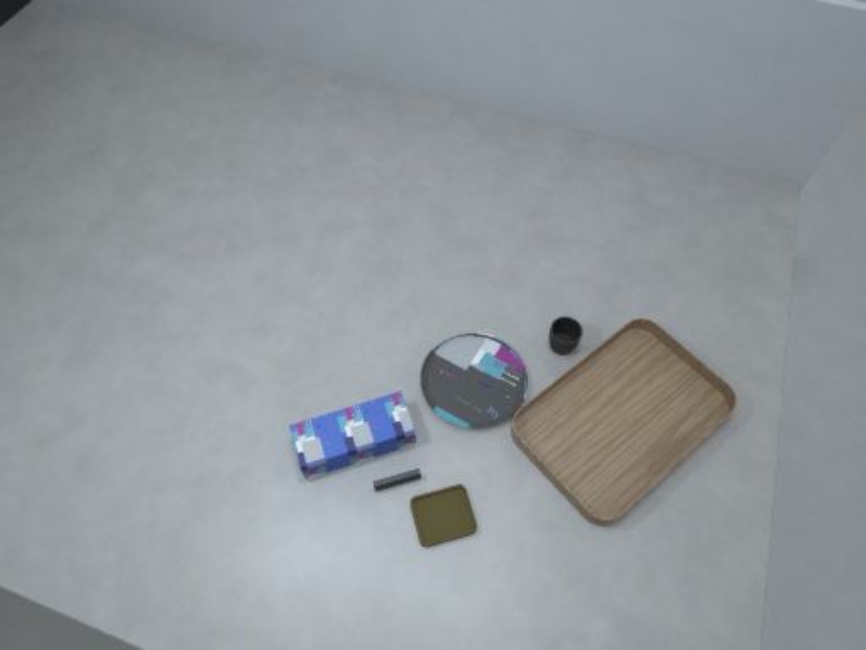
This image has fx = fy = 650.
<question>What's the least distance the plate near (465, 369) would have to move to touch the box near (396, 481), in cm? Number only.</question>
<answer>8.9</answer>
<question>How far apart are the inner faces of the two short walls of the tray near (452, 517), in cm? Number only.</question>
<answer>7.8</answer>
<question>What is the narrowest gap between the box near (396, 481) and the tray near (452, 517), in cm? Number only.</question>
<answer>2.5</answer>
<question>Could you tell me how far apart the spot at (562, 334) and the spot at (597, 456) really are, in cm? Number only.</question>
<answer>21.5</answer>
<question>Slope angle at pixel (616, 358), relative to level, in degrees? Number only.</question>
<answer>0</answer>
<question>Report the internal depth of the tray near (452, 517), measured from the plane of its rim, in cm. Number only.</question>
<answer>0.8</answer>
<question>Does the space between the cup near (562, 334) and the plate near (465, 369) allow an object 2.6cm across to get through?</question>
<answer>yes</answer>
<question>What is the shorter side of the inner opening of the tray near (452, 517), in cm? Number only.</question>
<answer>6.6</answer>
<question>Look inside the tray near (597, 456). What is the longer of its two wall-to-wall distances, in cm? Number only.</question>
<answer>31.1</answer>
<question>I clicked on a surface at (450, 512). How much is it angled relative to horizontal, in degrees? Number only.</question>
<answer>0</answer>
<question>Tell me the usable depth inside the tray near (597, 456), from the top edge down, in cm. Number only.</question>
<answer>2.9</answer>
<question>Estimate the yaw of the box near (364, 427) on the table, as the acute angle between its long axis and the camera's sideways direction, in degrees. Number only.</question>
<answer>19</answer>
